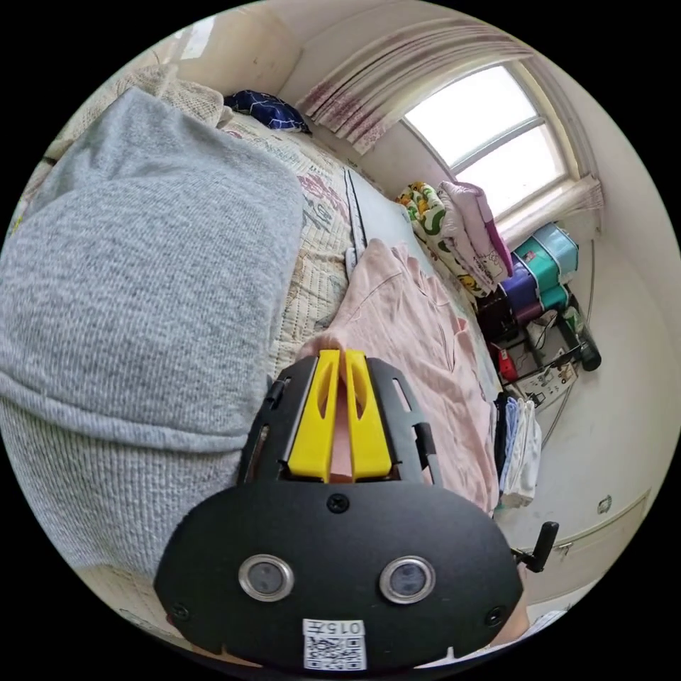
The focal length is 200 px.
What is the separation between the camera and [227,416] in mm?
63

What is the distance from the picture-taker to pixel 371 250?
42.0cm

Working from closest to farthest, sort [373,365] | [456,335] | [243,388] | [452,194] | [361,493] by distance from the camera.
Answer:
1. [361,493]
2. [243,388]
3. [373,365]
4. [456,335]
5. [452,194]

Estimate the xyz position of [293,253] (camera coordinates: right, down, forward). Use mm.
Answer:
(-40, -78, 152)

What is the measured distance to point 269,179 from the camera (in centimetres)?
18.6

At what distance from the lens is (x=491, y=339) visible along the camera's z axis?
221.1 centimetres

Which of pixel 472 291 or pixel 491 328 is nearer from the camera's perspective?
pixel 472 291

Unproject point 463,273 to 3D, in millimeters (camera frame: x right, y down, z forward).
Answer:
(1015, -623, 1425)

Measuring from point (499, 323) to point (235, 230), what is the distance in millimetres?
2783

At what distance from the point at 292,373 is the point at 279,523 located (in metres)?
0.070

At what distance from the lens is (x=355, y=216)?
56.3 cm

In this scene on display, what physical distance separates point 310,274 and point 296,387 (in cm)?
26.8

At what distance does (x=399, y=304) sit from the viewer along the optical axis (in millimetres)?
410

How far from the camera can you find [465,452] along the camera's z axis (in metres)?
0.379

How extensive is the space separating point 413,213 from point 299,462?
168.1cm

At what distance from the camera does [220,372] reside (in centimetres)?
6.5

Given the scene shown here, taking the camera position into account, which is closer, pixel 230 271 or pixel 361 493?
pixel 361 493

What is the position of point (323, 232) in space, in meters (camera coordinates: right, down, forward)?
(-0.042, -0.266, 0.414)

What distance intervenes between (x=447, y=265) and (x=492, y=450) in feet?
4.483

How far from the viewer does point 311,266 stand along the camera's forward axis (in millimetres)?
329

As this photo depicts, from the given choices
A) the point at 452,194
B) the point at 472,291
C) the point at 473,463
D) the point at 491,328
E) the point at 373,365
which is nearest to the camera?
the point at 373,365

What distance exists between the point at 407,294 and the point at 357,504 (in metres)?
0.491

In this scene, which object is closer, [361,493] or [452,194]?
[361,493]
